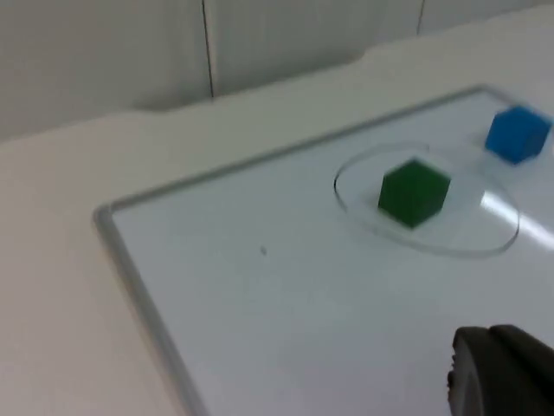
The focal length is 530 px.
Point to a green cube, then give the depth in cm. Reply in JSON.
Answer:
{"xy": [415, 193], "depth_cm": 53.7}

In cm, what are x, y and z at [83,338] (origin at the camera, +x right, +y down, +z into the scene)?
(-17.0, 10.5, 46.2)

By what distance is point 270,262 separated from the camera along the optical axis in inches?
20.87

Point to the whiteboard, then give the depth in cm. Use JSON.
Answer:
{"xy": [286, 313], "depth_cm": 48.3}

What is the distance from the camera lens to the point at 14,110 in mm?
683

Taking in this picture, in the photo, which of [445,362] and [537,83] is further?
[537,83]

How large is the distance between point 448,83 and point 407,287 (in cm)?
43.5

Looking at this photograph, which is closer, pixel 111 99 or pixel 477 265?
pixel 477 265

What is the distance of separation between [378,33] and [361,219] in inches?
18.68

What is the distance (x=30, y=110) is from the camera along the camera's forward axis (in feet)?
2.274

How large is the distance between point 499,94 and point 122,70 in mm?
538

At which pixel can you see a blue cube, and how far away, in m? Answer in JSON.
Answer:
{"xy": [517, 133], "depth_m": 0.636}

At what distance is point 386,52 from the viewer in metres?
0.903

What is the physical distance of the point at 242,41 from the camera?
791mm

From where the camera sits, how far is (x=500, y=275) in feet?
1.704

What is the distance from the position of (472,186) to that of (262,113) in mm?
301

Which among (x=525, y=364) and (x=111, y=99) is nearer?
(x=525, y=364)

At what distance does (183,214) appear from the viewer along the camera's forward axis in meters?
0.583

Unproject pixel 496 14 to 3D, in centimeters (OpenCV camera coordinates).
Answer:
(41.8, -39.3, 103.8)

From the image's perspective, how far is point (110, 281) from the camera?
20.13 inches
